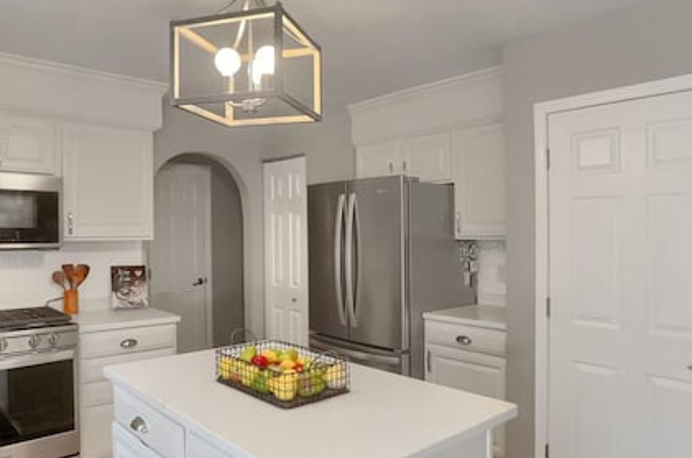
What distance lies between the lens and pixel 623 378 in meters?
2.52

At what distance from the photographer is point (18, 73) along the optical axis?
3.07 m

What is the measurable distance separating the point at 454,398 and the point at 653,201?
4.44 feet

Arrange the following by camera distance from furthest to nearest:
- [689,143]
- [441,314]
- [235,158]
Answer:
[235,158], [441,314], [689,143]

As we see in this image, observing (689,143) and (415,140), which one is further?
(415,140)

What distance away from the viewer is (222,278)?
5363 millimetres

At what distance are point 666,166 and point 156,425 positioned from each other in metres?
2.23

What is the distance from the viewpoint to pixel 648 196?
242cm

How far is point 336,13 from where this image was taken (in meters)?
2.49

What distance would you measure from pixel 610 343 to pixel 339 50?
199cm

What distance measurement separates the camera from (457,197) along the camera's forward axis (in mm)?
3591

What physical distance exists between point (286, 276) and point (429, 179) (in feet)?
5.07

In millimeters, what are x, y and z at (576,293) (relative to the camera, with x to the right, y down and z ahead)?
(1088, 302, 2662)

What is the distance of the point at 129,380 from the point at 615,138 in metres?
2.25

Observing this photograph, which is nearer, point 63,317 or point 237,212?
point 63,317

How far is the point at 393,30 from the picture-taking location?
2.71 meters

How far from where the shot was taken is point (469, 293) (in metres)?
3.74

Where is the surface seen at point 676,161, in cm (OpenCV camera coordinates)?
(137, -28, 234)

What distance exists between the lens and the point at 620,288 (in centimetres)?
252

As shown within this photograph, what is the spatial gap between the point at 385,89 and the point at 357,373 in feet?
7.80

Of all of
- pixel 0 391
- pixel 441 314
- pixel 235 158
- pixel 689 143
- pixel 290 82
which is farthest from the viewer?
pixel 235 158

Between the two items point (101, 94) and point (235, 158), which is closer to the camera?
point (101, 94)

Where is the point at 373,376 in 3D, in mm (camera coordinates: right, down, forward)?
(96, 517, 1945)
